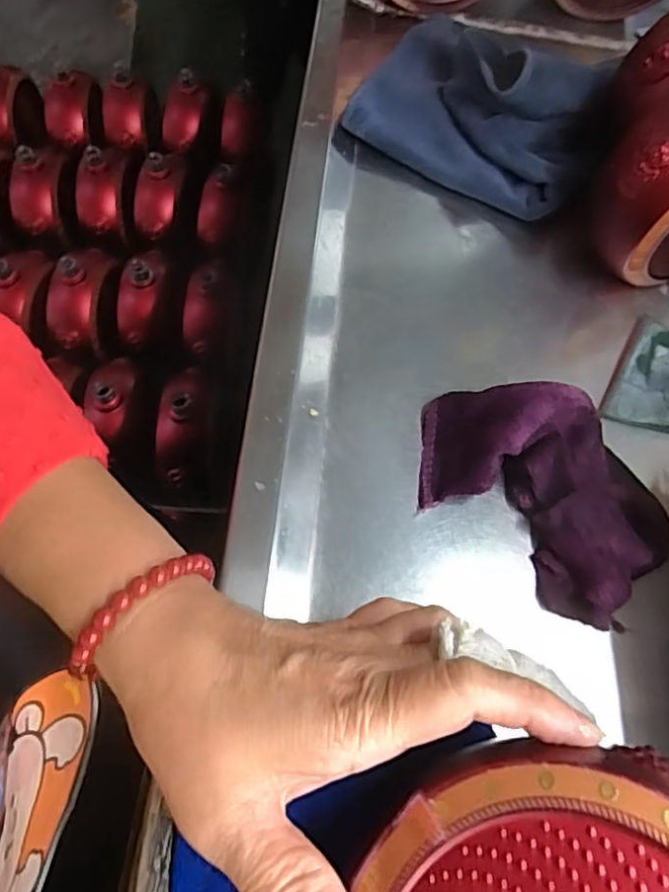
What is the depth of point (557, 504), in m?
0.31
